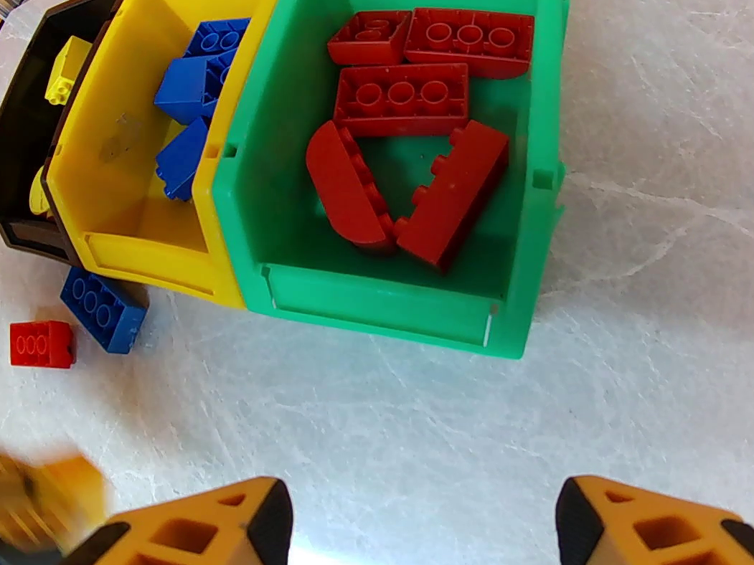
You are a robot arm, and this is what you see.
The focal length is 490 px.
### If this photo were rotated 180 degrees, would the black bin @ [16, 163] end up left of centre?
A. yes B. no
B. no

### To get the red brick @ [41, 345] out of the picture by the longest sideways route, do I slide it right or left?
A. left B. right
B. right

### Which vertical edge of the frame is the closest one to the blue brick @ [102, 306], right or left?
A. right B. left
B. left

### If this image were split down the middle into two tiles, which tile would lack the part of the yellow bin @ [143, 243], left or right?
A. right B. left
A. right

